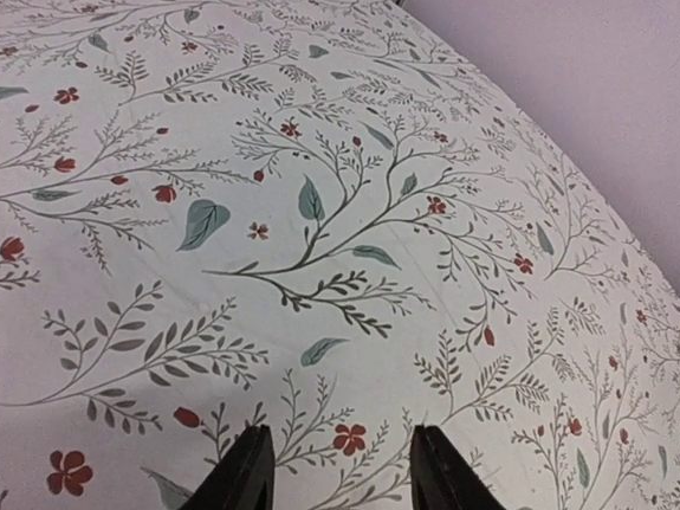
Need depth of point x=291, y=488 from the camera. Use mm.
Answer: Estimated at 128 millimetres.
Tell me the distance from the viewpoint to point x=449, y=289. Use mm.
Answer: I'd estimate 217 millimetres.
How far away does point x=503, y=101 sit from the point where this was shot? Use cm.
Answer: Roughly 45.2 centimetres from the viewpoint.
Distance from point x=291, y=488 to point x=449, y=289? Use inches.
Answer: Roughly 5.3 inches in a straight line.
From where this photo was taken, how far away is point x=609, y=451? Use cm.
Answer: It's 19.2 centimetres away.
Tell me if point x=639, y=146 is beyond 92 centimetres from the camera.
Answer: No
